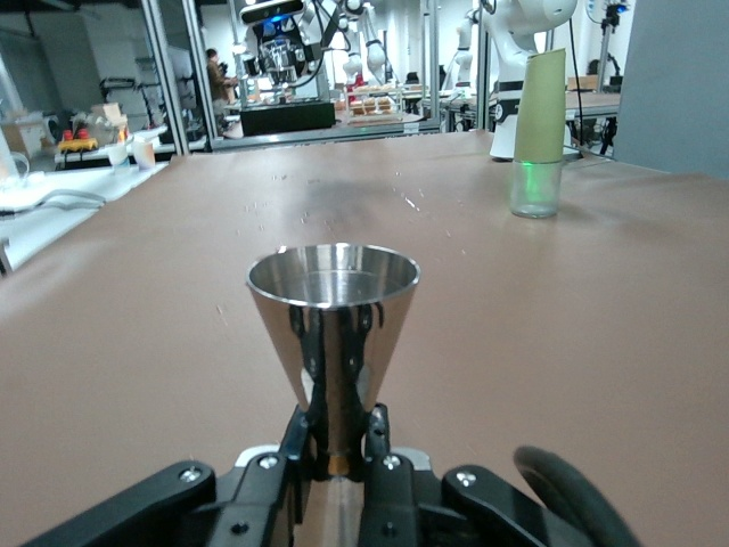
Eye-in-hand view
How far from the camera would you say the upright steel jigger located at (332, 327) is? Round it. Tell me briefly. Its depth is about 0.10 metres.
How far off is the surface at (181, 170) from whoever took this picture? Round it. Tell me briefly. About 1.36 metres from the camera.
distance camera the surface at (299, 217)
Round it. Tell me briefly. The depth is 0.78 metres.
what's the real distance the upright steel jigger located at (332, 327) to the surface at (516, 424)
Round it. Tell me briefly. Just about 0.23 metres.
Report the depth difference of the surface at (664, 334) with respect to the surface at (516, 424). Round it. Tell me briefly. 0.08 metres.
